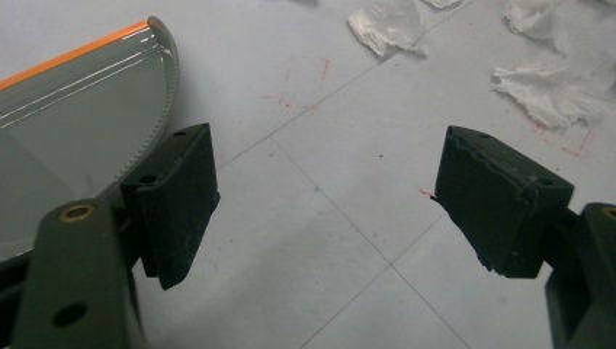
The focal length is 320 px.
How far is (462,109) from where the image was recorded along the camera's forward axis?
0.183 m

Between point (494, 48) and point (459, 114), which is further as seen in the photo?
point (494, 48)

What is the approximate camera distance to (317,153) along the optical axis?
172 millimetres

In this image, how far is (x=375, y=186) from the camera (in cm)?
16.2

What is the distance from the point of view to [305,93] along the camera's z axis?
0.193 metres

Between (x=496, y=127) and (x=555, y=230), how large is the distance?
121mm

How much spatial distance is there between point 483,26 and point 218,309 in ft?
0.783

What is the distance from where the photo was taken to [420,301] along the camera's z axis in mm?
134

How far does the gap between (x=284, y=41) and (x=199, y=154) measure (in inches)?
5.82

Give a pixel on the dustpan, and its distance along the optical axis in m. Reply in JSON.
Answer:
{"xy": [64, 138], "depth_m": 0.181}

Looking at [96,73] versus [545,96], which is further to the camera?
[96,73]

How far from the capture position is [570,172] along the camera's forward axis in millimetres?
161

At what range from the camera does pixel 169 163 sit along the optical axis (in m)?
0.082

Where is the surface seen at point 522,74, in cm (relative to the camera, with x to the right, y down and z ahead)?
(12.9, -6.0, 18.9)

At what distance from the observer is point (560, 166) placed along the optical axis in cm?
16.3

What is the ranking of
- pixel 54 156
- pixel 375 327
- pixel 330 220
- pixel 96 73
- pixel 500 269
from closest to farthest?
pixel 500 269
pixel 375 327
pixel 330 220
pixel 54 156
pixel 96 73

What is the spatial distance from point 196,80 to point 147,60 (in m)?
0.040

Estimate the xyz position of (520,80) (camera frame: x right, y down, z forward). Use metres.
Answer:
(0.128, -0.057, 0.189)
